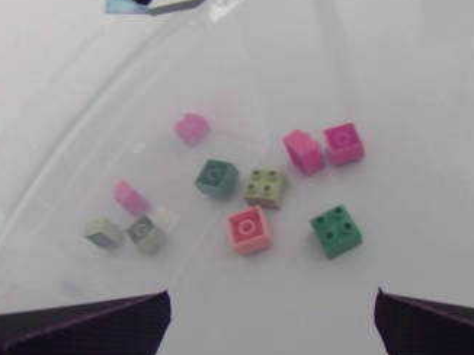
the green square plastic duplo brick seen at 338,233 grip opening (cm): 3
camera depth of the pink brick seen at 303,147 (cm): 29
